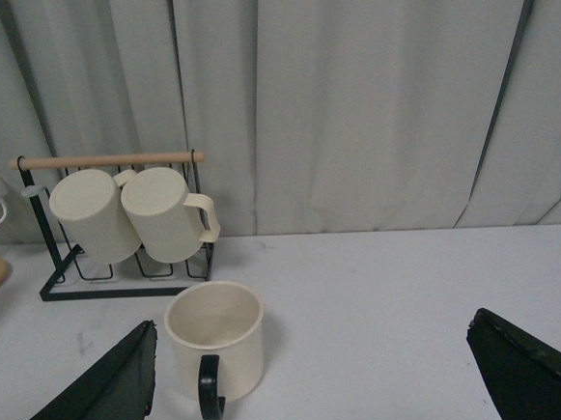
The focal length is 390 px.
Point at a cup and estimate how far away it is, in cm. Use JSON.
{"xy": [212, 321], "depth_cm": 43.2}
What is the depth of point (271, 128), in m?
0.514
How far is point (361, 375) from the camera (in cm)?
40.1
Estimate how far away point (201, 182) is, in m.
0.571
